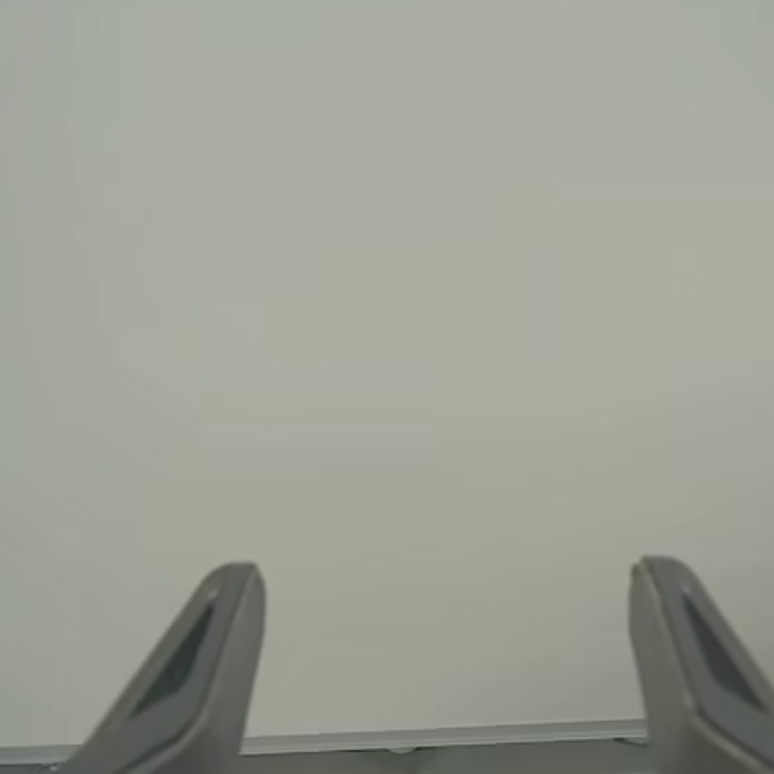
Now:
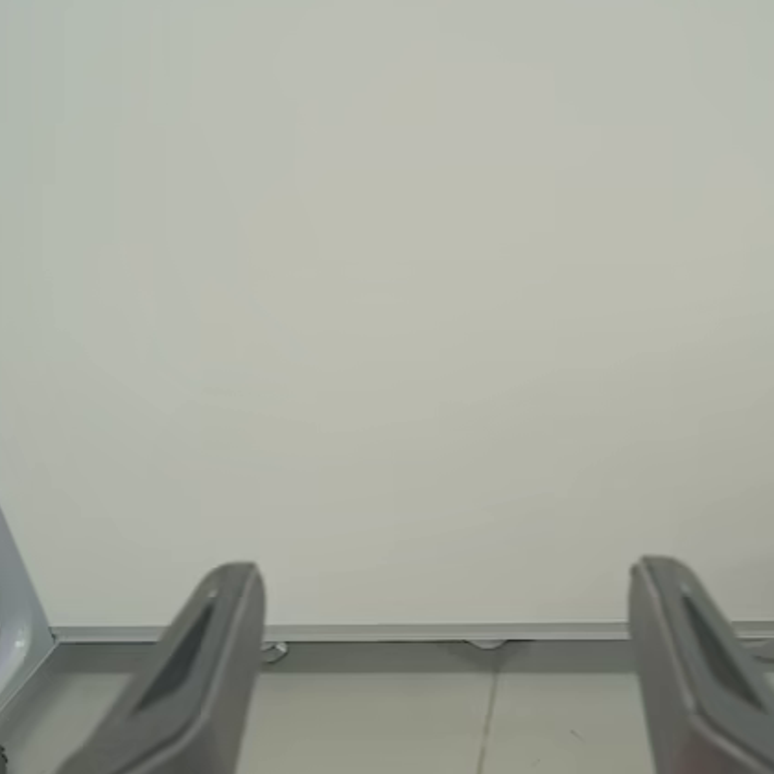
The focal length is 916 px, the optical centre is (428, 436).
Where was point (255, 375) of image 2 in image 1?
[128, 470]
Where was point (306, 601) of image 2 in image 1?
hidden
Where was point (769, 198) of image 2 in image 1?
[674, 271]
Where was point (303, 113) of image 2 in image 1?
[169, 186]
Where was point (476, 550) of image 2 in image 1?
[381, 652]
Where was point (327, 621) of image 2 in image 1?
hidden
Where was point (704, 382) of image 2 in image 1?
[617, 466]
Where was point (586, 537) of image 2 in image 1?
[500, 635]
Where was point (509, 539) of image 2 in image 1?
[417, 639]
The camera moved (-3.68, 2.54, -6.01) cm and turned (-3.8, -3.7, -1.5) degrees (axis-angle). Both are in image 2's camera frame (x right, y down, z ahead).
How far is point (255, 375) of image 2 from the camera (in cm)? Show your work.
Same point in image 1: (128, 470)
Lens distortion: small
Without the rotation = (128, 470) rotated by (3.8, 3.7, 1.5) degrees = (192, 402)
Shift in x = 192 - 255 = -63 px
Pixels from centre = 192 - 428 = -236 px
Depth = (focal length · move right - pixels from centre · move ahead) / shift = (916 · (-3.68) - (-236) · (-6.01)) / (-63) = (-3370.88 - 1418.36) / (-63) = -4789.24 / (-63) = 76.0 cm
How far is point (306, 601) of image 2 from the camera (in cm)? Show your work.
Same point in image 1: hidden, so can't triangulate
Estimated depth ≈ 88.0 cm
